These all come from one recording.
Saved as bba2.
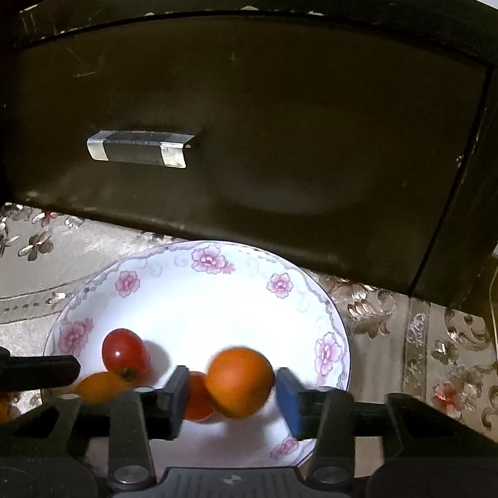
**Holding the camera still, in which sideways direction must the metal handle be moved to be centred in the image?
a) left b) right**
b)

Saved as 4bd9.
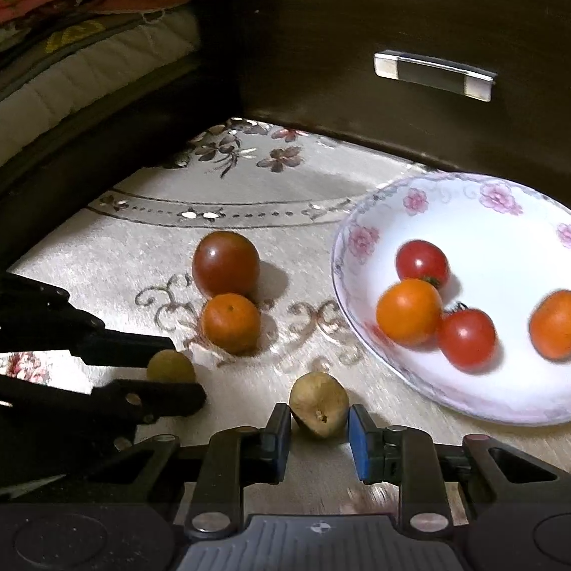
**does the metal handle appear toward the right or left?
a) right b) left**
a)

